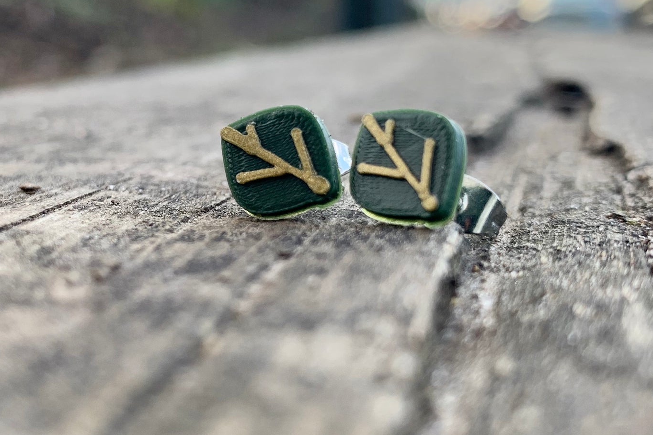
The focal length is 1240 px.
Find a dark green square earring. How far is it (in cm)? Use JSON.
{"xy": [420, 173], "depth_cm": 10.1}
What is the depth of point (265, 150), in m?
0.108
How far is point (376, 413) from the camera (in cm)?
7.1
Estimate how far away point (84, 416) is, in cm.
7.1
